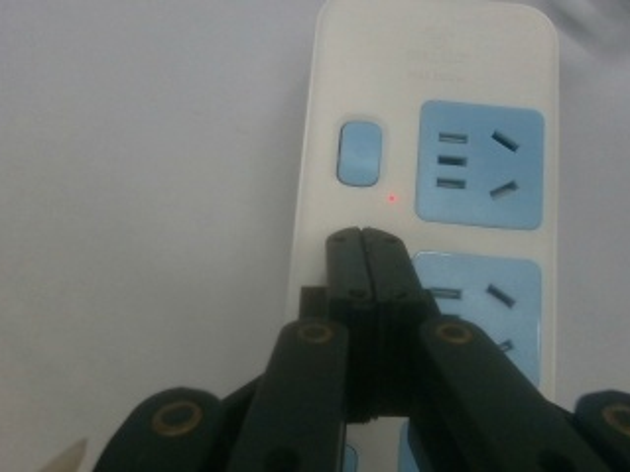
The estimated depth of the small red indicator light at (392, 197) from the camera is 114 mm.
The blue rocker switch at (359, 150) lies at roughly 116 mm from the camera.
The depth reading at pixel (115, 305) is 139 mm.
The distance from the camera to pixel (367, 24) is 122 mm.
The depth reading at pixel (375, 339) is 77 mm.
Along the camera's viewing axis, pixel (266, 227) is 143 mm out.
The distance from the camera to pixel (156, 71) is 150 mm.
